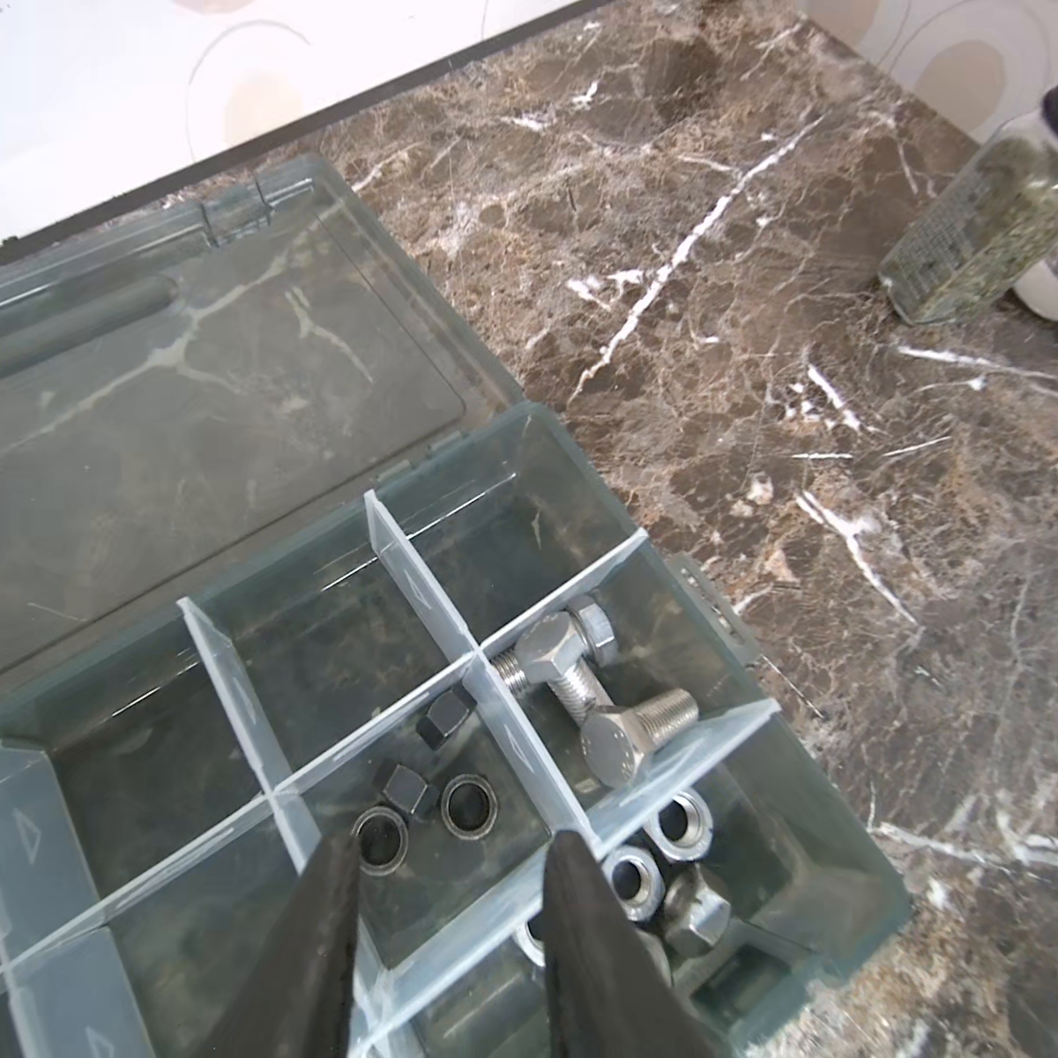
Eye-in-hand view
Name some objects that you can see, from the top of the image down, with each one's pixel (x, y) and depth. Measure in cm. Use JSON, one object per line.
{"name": "silver hex bolt", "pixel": [555, 651], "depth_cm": 20.3}
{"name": "black square nut", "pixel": [443, 717], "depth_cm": 21.3}
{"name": "silver hex bolt", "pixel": [615, 745], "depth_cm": 20.0}
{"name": "black square nut", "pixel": [400, 786], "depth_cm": 20.5}
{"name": "metal ring washer", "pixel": [696, 841], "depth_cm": 21.1}
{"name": "metal ring washer", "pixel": [639, 907], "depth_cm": 20.3}
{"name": "silver hex nut", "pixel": [696, 909], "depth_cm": 19.3}

